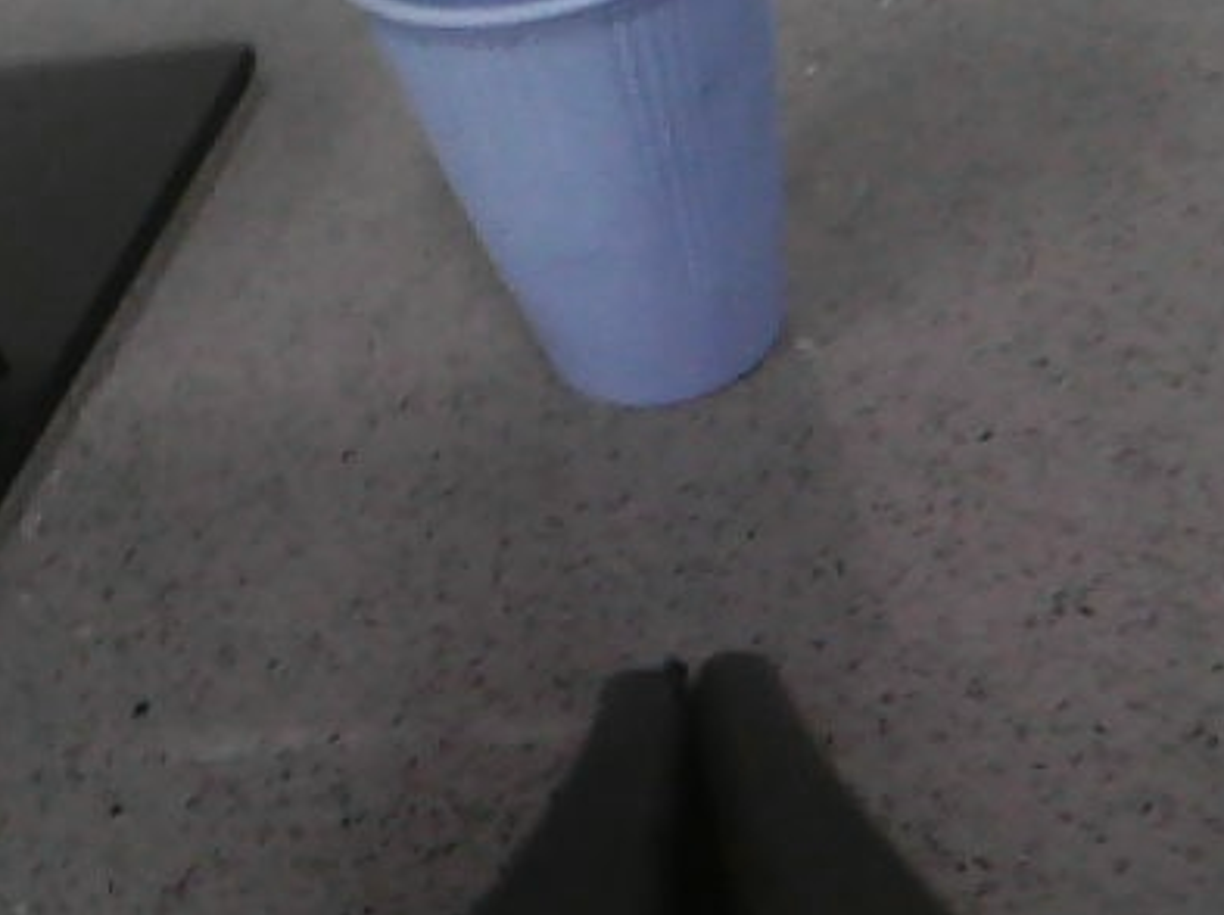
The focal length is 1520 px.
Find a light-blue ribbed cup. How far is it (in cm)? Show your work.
Pixel: (590, 101)
Edge pixels: (456, 191), (774, 14)
Apparent span = sqrt((774 - 456)**2 + (191 - 14)**2) = 364 px
Actual span ~ 7.0 cm
Depth = focal length * actual span / apparent span = 1520 * 7.0 / 364 = 29.2 cm
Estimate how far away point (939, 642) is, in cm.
27.4
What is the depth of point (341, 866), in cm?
26.2
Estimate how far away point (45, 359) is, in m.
0.376
